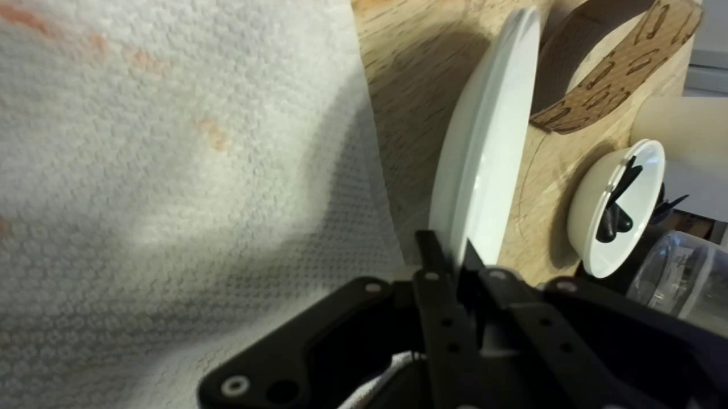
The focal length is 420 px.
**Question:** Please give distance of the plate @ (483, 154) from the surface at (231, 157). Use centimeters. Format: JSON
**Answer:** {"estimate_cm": 9.2}

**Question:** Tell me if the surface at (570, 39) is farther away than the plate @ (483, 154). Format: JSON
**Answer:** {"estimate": true}

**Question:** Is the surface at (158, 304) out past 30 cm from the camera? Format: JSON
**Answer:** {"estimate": false}

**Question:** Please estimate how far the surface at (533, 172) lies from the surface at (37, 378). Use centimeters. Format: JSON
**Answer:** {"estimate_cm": 31.6}

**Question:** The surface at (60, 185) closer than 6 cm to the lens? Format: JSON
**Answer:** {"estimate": false}

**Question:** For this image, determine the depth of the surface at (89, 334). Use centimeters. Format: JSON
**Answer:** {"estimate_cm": 14.2}

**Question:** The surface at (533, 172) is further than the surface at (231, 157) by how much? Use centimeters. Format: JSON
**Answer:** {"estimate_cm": 17.2}

